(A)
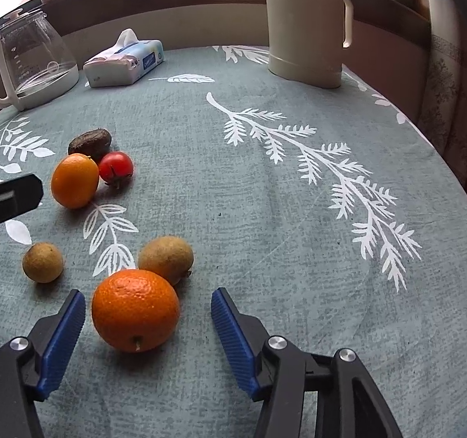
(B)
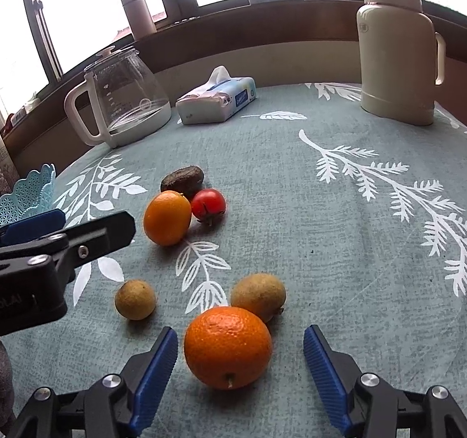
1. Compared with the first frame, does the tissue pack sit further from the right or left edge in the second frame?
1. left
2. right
1.
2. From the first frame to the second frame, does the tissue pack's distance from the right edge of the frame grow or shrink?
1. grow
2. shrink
2.
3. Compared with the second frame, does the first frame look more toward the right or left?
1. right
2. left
1.
